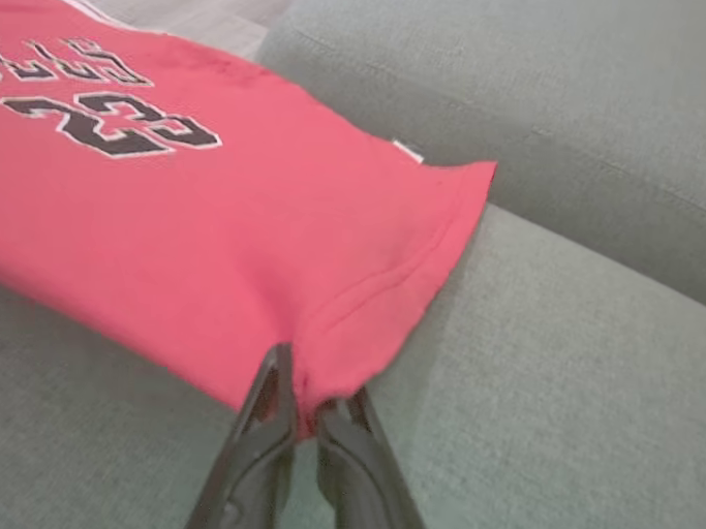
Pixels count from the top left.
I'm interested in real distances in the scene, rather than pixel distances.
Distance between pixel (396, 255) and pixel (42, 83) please The distance is about 20.1 centimeters.
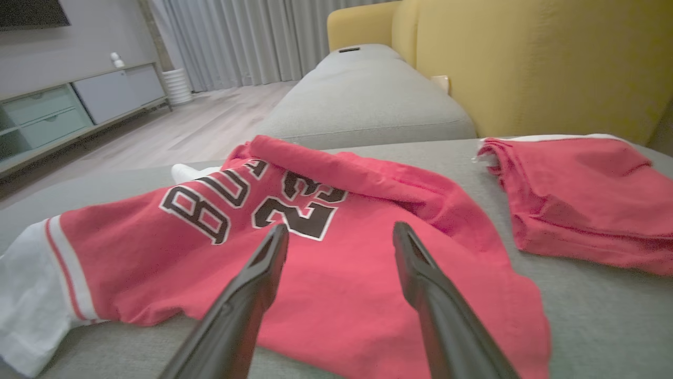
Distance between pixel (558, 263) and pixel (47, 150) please The distance is about 256.1 centimeters.
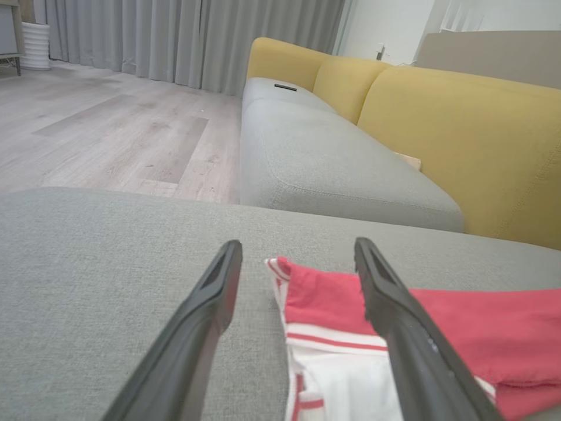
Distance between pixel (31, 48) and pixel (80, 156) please The distance is about 204.2 centimeters.
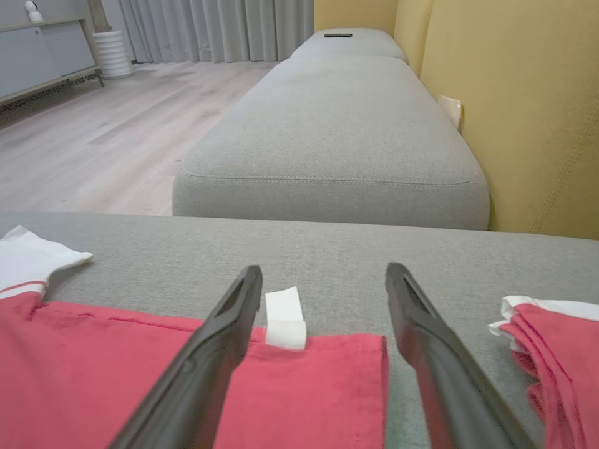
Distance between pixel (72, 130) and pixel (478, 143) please The distance is about 209.4 centimeters.
